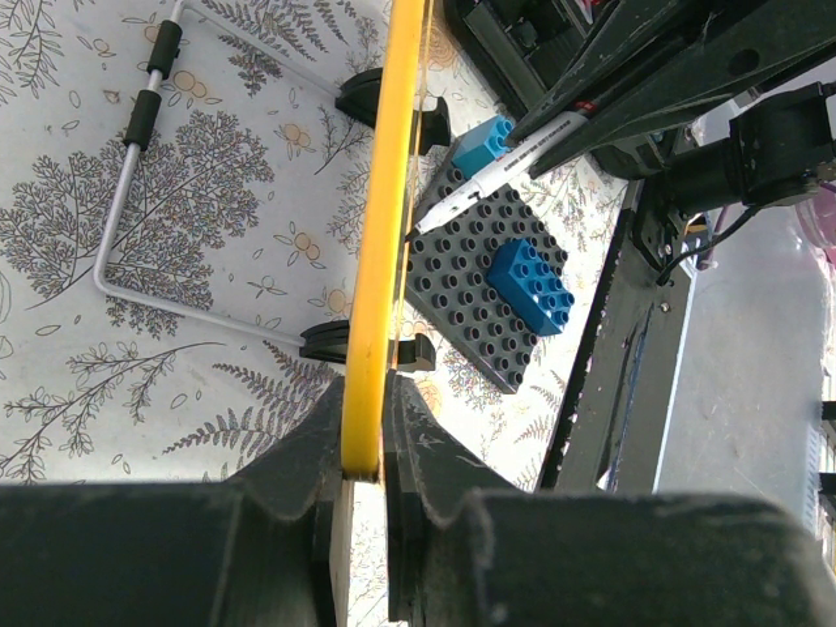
> Determine whether the white marker is positioned to the right of the gripper in the frame.
1) No
2) Yes
2
> Teleop check — nudging the hand 0.2 meters forward, would it still be short of the white marker?
1) Yes
2) No
2
